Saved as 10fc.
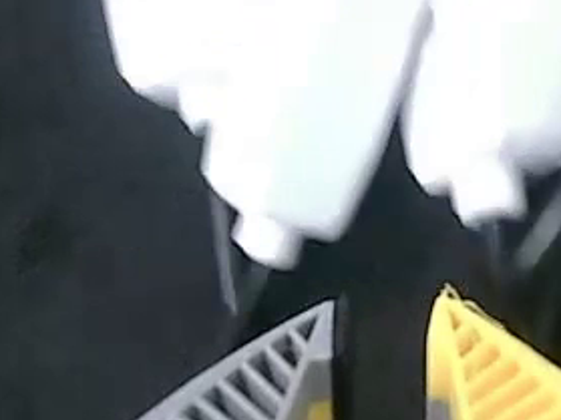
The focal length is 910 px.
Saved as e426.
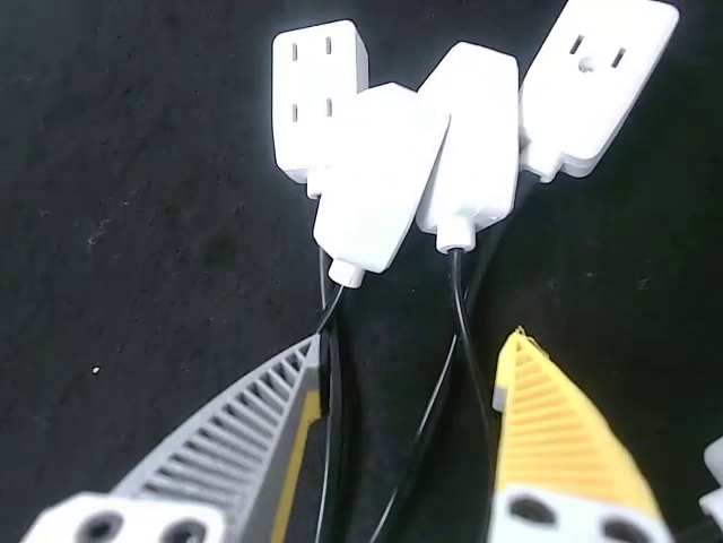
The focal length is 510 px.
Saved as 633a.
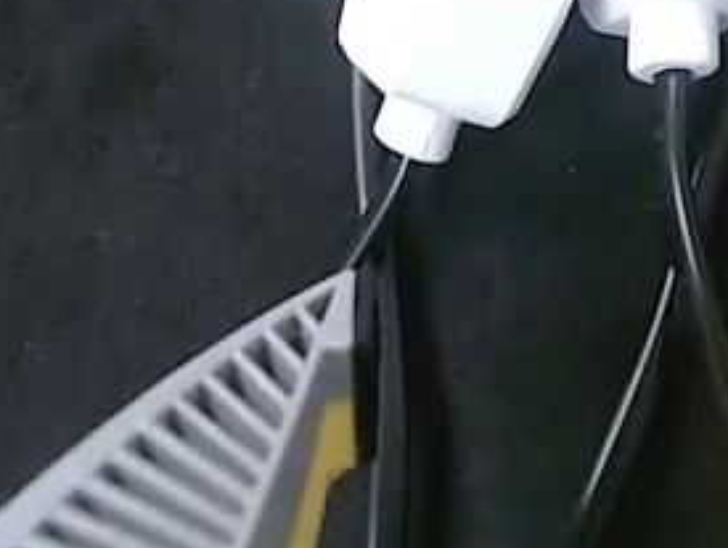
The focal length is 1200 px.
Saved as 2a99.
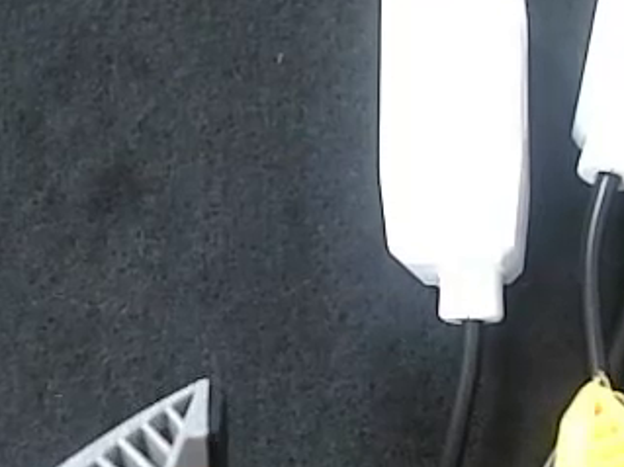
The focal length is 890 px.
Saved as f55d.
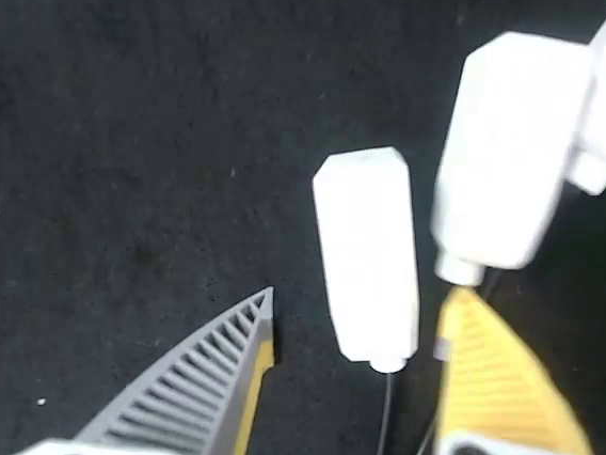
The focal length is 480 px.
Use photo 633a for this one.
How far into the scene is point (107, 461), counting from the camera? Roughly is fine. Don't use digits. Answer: Ten centimetres.
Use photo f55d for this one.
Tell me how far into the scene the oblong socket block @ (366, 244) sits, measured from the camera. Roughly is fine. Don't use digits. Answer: Eleven centimetres.
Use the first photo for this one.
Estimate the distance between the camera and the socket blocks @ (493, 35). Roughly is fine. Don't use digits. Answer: Fourteen centimetres.
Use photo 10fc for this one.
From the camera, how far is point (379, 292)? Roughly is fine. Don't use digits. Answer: Sixteen centimetres.
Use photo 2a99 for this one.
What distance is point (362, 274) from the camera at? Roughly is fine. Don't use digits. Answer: Sixteen centimetres.
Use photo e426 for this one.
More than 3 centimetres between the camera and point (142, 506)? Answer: Yes.
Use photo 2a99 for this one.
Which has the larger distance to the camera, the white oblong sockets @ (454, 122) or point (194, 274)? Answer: Point (194, 274).
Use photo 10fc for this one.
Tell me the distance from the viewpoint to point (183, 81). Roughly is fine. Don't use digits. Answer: Seventeen centimetres.
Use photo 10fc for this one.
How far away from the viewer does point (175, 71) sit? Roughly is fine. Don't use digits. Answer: Seventeen centimetres.
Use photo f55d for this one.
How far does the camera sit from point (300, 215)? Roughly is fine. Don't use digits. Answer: Fourteen centimetres.
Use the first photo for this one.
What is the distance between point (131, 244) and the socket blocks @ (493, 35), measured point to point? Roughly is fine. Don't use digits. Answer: Nine centimetres.
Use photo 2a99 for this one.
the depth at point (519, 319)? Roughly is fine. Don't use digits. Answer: Fifteen centimetres.
